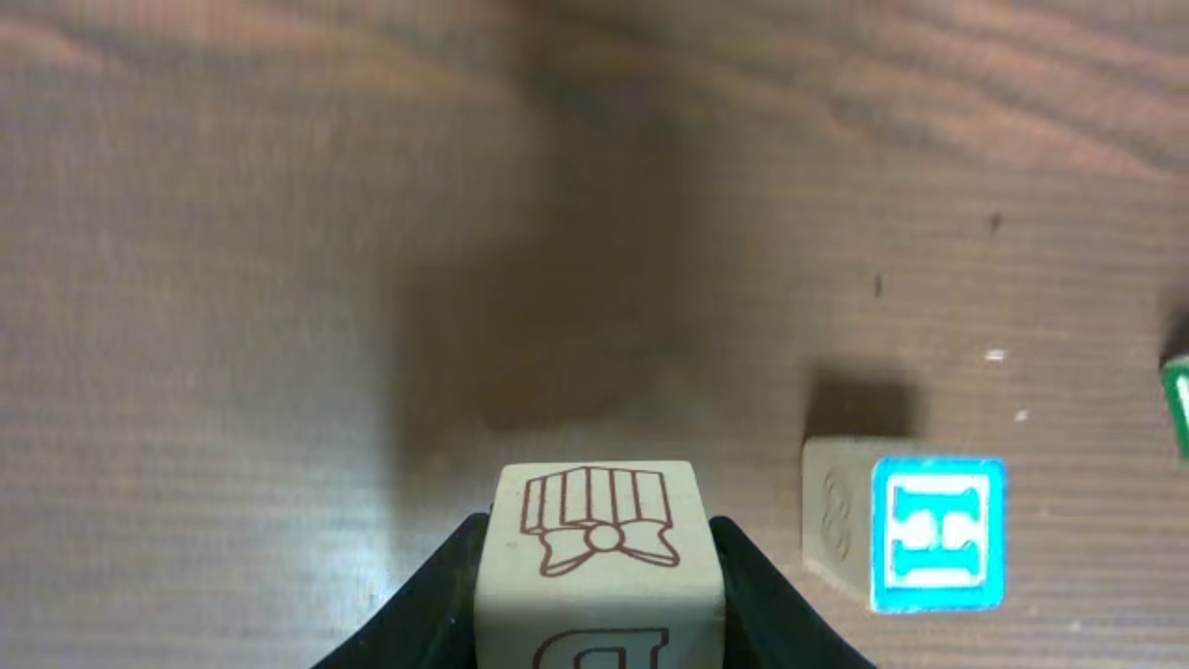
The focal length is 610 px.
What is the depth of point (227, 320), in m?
0.13
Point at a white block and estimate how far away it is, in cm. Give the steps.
Position in the image: (601, 595)
Edges: (480, 564), (718, 564)
Span in pixels = 718 − 480 = 238 px
True span ≈ 3.0 cm
Distance = focal length × true span / span in pixels = 610 × 3.0 / 238 = 7.7 cm
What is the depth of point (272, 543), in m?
0.13
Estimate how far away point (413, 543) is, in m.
0.14
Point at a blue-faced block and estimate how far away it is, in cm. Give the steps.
Position in the image: (939, 547)
Edges: (937, 458), (937, 610)
Span in pixels = 610 − 458 = 152 px
True span ≈ 3.0 cm
Distance = focal length × true span / span in pixels = 610 × 3.0 / 152 = 12.0 cm
